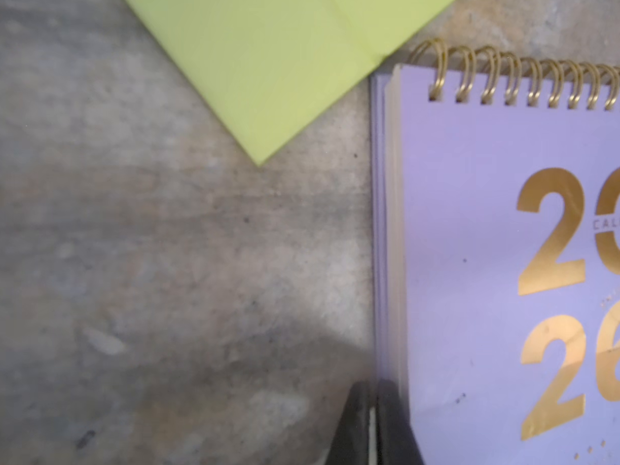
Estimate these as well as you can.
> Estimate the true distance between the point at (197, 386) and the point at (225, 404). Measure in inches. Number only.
0.3
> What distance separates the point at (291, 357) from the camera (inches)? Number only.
3.7
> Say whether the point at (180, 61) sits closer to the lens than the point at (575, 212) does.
Yes
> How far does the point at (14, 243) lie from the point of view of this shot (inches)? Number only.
3.0
